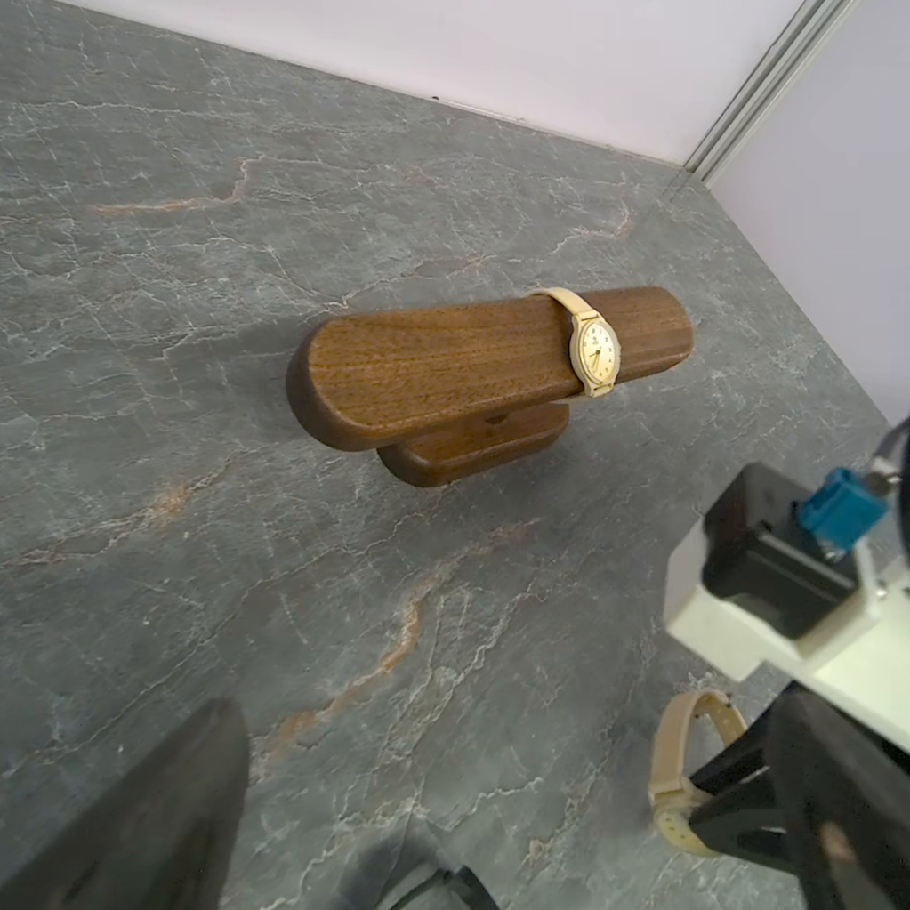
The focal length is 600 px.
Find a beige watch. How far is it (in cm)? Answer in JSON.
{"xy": [593, 348], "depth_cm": 30.0}
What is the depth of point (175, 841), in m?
0.077
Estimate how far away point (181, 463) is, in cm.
26.1
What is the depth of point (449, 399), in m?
0.247
